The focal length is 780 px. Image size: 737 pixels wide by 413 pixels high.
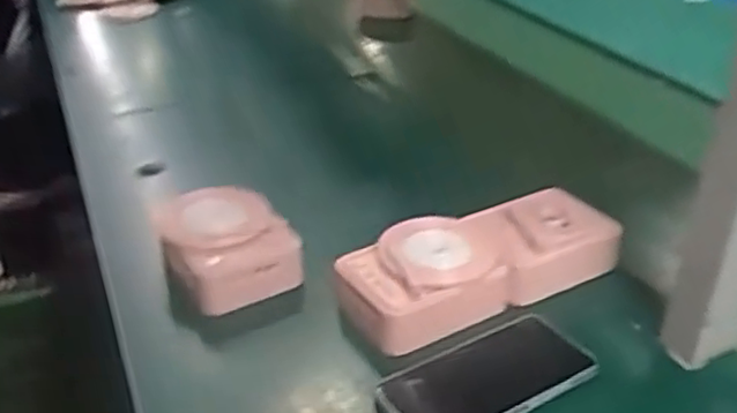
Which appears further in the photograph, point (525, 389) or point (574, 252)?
point (574, 252)

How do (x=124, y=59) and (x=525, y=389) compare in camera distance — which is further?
(x=124, y=59)

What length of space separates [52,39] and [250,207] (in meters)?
0.67

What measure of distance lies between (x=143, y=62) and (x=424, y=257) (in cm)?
108.8

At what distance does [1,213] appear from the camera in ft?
4.82

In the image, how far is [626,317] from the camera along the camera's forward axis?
65.6 cm

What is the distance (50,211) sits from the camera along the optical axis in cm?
144.0

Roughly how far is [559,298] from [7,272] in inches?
46.90

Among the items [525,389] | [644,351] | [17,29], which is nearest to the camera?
[525,389]

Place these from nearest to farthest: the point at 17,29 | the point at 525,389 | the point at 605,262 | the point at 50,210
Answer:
the point at 525,389 < the point at 605,262 < the point at 50,210 < the point at 17,29

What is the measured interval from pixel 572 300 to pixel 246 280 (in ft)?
0.96

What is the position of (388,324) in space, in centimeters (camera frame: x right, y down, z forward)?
(1.6, 9.2, 60.9)

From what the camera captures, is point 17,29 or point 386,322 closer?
point 386,322

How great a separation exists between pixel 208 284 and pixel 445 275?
0.653ft

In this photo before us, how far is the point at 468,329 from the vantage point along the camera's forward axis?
65.0 cm

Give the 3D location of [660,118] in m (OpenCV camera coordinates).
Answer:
(0.481, -0.146, 1.287)

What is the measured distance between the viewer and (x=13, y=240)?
1484 millimetres

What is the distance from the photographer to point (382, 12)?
1537mm

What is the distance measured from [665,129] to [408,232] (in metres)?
0.78

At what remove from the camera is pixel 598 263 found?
0.71 metres

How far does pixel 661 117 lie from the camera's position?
1.28 metres

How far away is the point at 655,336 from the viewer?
2.064 feet

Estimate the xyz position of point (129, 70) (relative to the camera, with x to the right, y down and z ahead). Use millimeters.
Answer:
(-491, -279, 1606)
